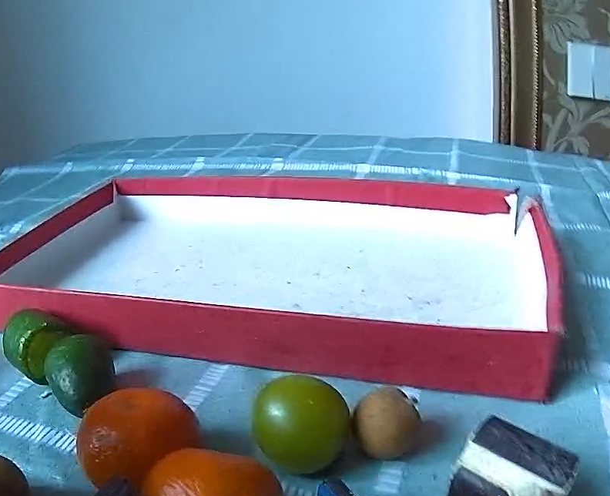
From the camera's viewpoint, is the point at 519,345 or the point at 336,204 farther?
the point at 336,204

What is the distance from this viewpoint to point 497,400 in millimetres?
232

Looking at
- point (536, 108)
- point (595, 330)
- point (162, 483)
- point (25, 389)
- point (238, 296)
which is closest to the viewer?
point (162, 483)

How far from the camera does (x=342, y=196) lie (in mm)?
414

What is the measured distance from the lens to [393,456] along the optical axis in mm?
196

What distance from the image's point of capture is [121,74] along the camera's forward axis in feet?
3.071

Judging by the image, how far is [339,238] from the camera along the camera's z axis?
393mm

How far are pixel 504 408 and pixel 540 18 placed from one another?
2.594 feet

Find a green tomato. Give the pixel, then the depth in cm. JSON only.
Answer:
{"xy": [300, 423], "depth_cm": 18.5}

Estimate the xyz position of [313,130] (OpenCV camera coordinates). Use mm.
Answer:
(17, -200, 968)

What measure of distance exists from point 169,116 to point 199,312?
0.780 meters

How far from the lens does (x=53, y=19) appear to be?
0.897 meters

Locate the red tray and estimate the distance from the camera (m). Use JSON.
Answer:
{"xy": [269, 340], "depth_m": 0.247}

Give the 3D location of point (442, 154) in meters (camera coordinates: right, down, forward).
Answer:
(0.156, -0.108, 0.636)

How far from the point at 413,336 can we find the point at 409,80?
78.3cm

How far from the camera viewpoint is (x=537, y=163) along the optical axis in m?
0.611

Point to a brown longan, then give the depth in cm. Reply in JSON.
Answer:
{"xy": [386, 423], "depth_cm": 19.4}

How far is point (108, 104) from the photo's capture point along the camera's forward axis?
0.954m

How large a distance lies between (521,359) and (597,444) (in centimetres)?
4.8

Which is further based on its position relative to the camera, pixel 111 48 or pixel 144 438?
pixel 111 48
